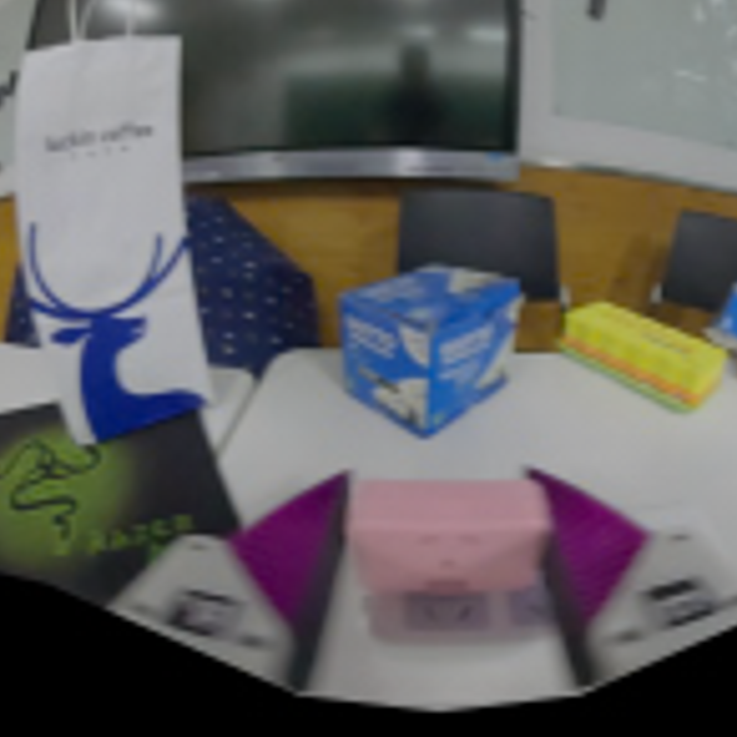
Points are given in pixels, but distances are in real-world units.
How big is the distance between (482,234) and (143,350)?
3.113ft

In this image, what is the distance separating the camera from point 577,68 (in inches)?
40.16

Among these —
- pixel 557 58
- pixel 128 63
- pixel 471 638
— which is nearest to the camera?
pixel 471 638

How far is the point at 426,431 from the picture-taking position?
0.309 metres

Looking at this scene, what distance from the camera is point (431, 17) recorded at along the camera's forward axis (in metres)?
0.907

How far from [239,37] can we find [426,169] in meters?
0.694

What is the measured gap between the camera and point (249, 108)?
1.077 meters

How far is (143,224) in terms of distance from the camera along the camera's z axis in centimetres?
26.6

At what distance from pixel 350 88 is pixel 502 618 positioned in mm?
1236

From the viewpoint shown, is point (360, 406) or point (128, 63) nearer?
point (128, 63)

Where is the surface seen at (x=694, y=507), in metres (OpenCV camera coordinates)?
(0.171, 0.084, 0.184)

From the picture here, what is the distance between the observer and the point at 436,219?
3.489ft

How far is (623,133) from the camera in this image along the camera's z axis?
110.9 centimetres

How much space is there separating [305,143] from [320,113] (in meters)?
0.097

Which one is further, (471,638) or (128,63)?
(128,63)

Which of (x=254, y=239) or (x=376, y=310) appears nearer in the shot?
(x=376, y=310)

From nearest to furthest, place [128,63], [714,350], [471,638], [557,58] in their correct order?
[471,638] < [128,63] < [714,350] < [557,58]

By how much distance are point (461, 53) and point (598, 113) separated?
19.90 inches

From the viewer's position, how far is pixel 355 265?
1.395m

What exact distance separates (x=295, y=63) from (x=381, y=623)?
1.279 m

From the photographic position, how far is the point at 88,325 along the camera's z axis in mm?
262

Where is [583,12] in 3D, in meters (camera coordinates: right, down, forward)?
(0.629, -1.102, 0.912)

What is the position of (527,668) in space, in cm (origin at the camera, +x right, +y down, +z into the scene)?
(6.1, 13.5, 14.9)
